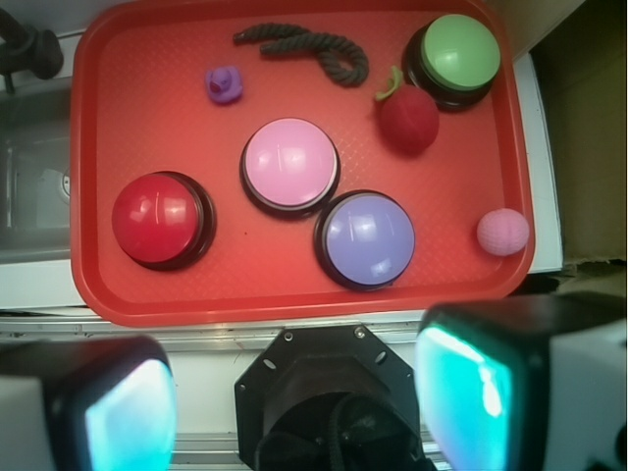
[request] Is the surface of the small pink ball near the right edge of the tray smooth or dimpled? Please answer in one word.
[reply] Dimpled
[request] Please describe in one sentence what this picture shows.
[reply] The picture shows a red tray, viewed from above, holding four round push buttons in red, pink, purple and green, along with a piece of dark rope, a small purple toy, a red fruit-like object with a green stem and a small pink ball, with parts of a gripper visible at the bottom.
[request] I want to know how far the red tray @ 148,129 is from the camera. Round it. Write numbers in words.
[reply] twenty-nine centimetres
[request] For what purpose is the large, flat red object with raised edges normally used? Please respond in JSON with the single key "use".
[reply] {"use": "carrying or holding items"}
